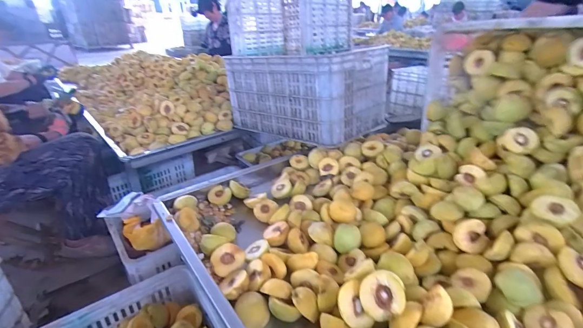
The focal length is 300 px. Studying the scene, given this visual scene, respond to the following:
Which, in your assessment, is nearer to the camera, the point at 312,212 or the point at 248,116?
the point at 312,212

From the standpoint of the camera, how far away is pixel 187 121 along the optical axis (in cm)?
125.3

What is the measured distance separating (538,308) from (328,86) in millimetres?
647

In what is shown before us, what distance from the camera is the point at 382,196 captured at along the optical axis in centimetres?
74.3

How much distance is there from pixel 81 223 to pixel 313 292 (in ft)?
3.45

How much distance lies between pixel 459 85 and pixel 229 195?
0.67 m

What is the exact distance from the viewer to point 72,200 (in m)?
1.10

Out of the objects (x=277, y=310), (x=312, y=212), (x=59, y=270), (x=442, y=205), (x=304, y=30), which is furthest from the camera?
(x=59, y=270)

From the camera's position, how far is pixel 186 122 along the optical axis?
1.26 m

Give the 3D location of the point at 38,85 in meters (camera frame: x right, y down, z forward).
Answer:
(-1.753, -0.546, 2.111)

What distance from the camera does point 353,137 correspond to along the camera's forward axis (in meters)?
0.96

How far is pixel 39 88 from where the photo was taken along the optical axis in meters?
2.16

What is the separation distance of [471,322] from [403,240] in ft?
0.62

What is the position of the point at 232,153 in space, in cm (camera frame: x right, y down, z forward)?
(-33.6, -6.0, 172.9)

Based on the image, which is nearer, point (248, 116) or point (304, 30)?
point (304, 30)

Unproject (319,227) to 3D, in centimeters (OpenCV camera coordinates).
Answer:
(5.8, 13.1, 63.4)

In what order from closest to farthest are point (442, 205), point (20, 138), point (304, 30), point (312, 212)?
point (442, 205) → point (312, 212) → point (304, 30) → point (20, 138)

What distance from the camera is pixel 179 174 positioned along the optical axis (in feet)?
4.92

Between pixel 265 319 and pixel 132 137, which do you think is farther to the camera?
pixel 132 137

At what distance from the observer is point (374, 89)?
100.0 cm

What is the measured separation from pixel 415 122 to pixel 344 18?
0.47m

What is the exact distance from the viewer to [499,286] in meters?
0.48

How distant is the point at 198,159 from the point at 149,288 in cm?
102.6
